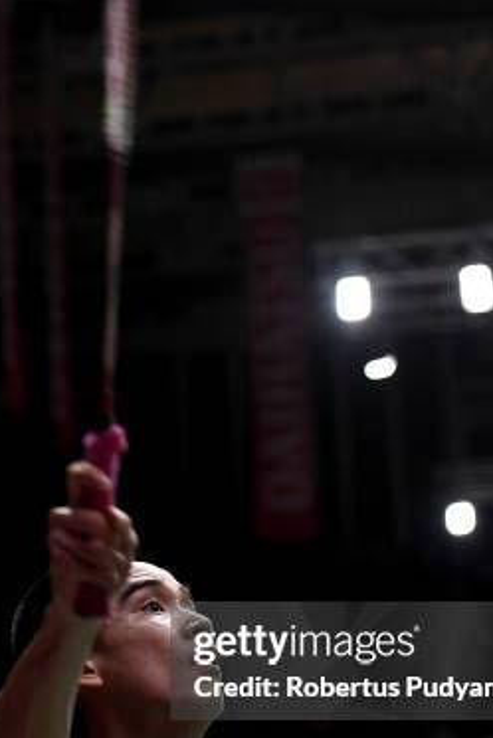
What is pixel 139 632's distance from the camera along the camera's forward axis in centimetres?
299

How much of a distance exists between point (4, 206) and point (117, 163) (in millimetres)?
11382

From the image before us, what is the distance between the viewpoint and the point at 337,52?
16623mm

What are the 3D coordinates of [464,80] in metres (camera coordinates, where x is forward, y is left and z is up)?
(17.20, -1.70, 2.26)

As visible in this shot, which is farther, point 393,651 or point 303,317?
point 303,317

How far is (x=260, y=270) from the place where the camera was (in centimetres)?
1603

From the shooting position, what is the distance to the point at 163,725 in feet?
9.69

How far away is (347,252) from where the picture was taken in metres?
14.4

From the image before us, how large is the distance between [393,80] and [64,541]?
1627 cm

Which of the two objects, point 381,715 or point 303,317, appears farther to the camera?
point 303,317

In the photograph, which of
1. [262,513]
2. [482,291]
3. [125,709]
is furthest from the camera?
[262,513]

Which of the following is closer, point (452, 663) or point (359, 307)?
point (452, 663)

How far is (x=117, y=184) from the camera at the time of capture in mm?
2347

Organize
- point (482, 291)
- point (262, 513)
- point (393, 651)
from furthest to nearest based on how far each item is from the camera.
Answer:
point (262, 513) > point (482, 291) > point (393, 651)

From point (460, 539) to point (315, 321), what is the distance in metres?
2.47

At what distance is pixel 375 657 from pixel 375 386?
17693 millimetres

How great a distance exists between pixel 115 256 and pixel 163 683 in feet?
2.70

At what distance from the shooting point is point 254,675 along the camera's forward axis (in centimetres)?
343

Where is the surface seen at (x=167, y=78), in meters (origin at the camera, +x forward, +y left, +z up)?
(16.67, 0.60, 2.20)

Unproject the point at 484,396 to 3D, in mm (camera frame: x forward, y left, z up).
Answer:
(20537, -2229, -260)

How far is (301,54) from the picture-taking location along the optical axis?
16.6m

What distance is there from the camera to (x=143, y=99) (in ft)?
55.0

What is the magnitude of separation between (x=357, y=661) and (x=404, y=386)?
689 inches
